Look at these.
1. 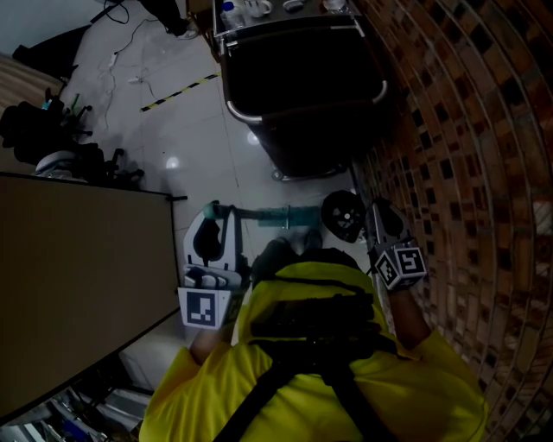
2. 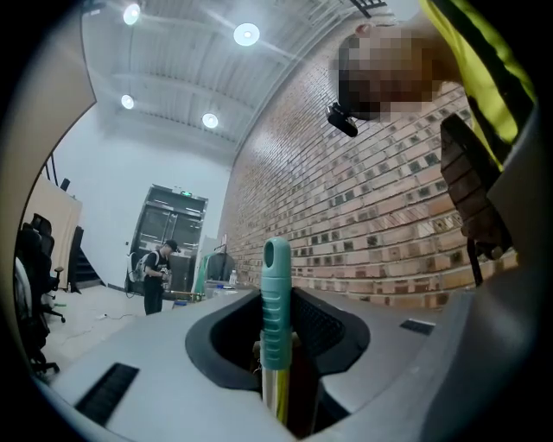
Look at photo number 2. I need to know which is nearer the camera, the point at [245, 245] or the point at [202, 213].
The point at [245, 245].

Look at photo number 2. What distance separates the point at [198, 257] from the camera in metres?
Approximately 3.40 metres.

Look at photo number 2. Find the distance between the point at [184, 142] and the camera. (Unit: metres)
Approximately 3.73 metres.

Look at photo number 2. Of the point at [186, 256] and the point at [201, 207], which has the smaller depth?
The point at [186, 256].

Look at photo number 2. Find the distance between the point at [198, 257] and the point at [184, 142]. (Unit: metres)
Approximately 4.13 metres.

